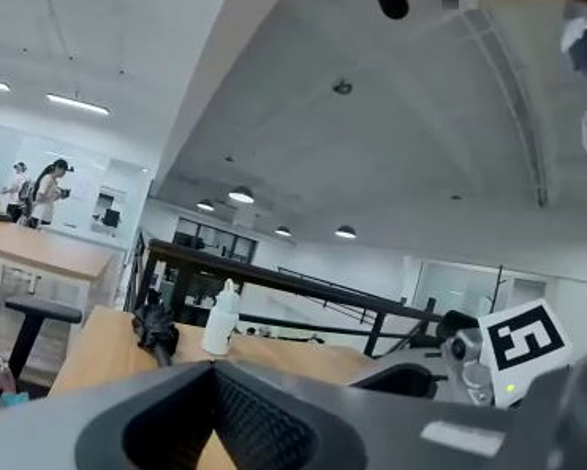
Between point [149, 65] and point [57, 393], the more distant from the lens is point [149, 65].
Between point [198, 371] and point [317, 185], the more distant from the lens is point [317, 185].
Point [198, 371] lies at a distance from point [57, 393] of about 0.37 meters.
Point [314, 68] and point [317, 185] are 3.55 meters apart.
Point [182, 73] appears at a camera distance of 3.26 meters.
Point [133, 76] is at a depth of 3.19 meters.
